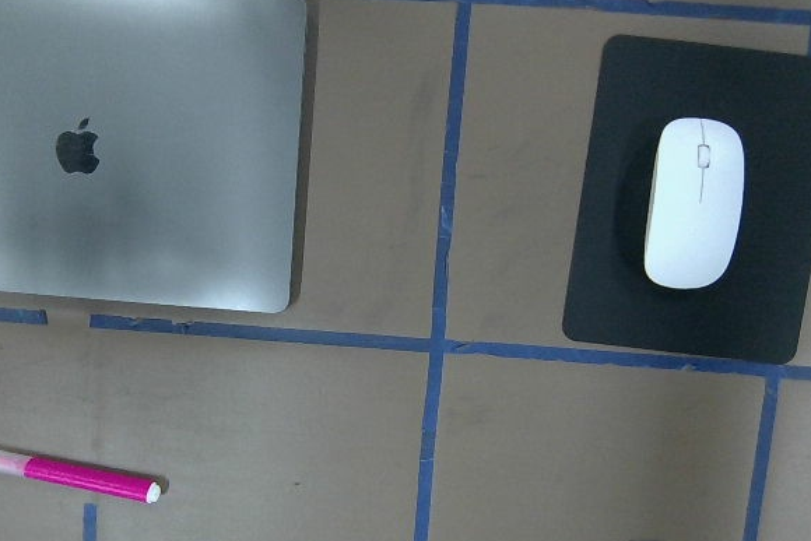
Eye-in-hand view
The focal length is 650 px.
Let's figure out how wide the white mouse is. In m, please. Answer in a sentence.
The true width of the white mouse is 0.060 m.

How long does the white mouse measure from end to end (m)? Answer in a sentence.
End to end, the white mouse spans about 0.111 m.

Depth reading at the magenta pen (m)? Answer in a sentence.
The magenta pen sits 0.473 m from the camera.

